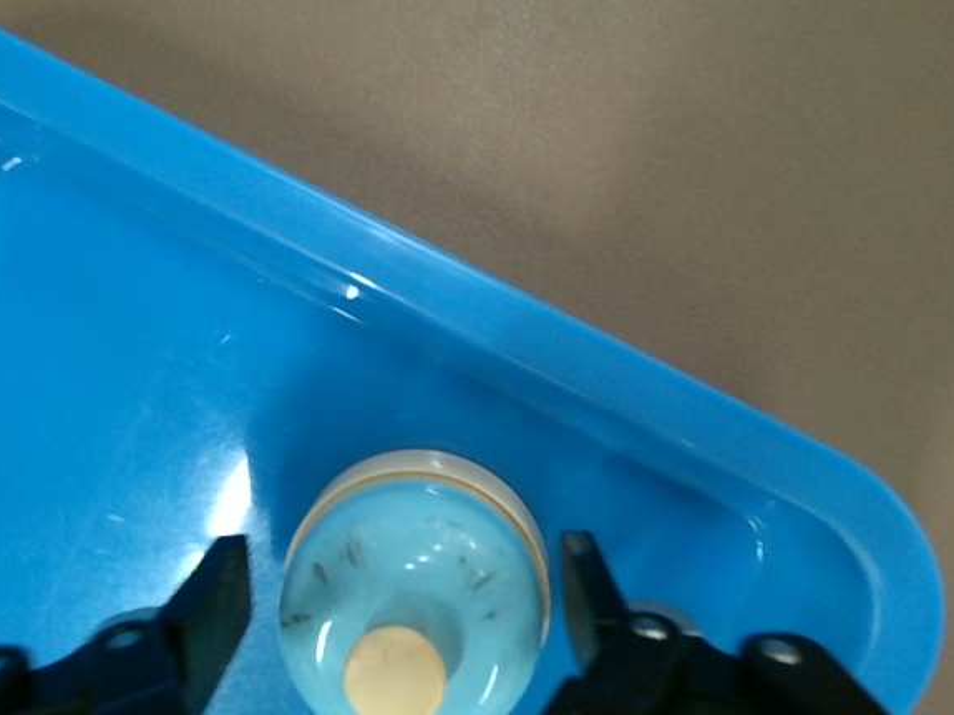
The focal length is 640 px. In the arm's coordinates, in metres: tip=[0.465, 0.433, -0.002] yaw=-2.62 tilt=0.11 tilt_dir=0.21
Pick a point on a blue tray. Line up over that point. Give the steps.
Blue tray: pixel (165, 334)
Spot straight below the gripper: (404, 553)
Offset right in the picture ~ -0.061 m
Offset up in the picture ~ 0.057 m
Picture right, in the arm's axes = (cos(yaw), sin(yaw)) = (cos(-2.62), sin(-2.62)) = (-0.867, -0.498)
Picture up, in the arm's axes = (-sin(yaw), cos(yaw)) = (0.498, -0.867)
Move = offset right * picture right + offset up * picture up = -0.061 * (-0.867, -0.498) + 0.057 * (0.498, -0.867) = (0.081, -0.019) m
New position = tip + move = (0.465, 0.433) + (0.081, -0.019) = (0.546, 0.414) m
Distance to move = sqrt(0.081**2 + (-0.019)**2) = 0.083 m
Lined up before moving (within 0.02 m)? 0.083 >= 0.02, so no
